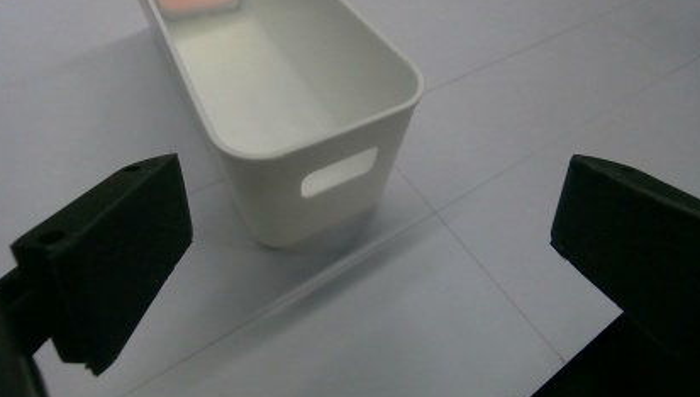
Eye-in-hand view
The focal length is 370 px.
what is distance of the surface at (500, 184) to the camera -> Estimated at 25.7 centimetres.
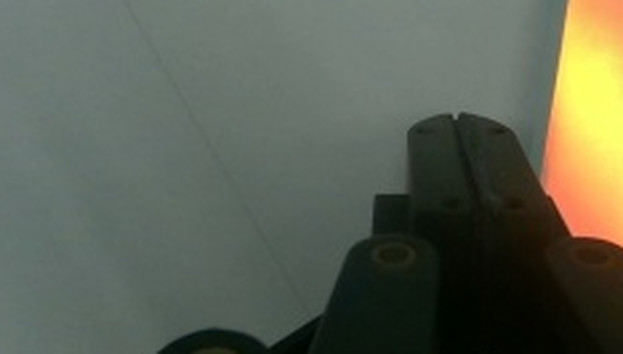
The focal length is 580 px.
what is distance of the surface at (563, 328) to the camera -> Estimated at 6.2 centimetres.
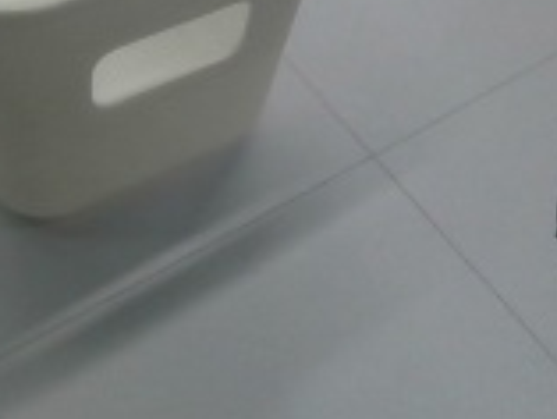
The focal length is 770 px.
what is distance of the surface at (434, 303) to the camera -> Estimated at 22.5 centimetres.
